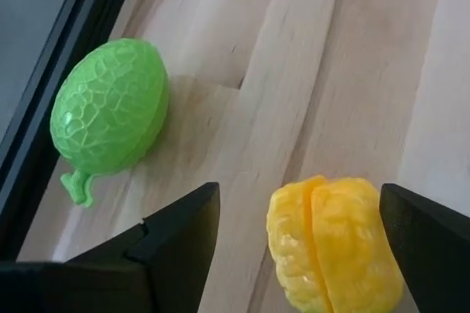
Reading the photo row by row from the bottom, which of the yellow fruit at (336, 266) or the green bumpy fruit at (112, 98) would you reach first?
The yellow fruit.
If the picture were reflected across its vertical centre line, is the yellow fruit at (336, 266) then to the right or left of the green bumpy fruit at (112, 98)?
Left.
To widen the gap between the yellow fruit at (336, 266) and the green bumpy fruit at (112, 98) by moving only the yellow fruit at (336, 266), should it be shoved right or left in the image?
Right.
